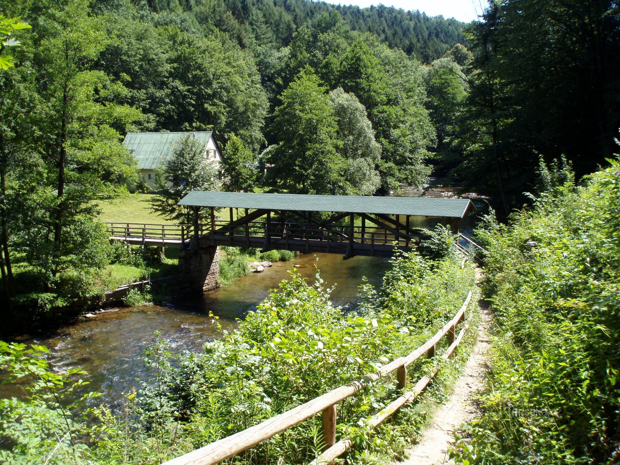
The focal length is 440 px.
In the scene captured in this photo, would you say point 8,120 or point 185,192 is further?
point 185,192

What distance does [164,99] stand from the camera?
4756 centimetres

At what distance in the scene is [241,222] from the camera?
792 inches

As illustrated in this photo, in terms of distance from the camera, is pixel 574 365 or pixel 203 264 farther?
pixel 203 264

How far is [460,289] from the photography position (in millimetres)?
8977

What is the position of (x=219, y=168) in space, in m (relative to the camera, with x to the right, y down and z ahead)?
(-5.97, -4.19, 29.00)

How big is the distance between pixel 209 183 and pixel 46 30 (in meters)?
11.3

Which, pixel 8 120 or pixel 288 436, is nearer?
pixel 288 436

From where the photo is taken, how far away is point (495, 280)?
36.4 feet

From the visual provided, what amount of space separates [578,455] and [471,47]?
3144cm

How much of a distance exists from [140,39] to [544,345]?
176 feet

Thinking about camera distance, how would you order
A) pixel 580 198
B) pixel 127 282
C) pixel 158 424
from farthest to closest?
pixel 127 282 → pixel 580 198 → pixel 158 424

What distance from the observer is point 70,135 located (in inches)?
639

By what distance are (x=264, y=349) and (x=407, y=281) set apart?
6.81 meters

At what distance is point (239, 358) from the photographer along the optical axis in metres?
4.57

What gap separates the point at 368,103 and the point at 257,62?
39.6 m

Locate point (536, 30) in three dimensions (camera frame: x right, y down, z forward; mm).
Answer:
(11546, -10307, 22438)

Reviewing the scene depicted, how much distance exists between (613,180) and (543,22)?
21.8 m

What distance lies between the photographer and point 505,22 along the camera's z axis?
24594mm

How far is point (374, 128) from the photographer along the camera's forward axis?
4072 centimetres

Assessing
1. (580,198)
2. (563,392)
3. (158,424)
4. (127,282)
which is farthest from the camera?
(127,282)

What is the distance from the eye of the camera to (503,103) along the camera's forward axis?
2694 cm

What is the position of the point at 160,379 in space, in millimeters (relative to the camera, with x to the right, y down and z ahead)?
(-2432, 2392, 7141)
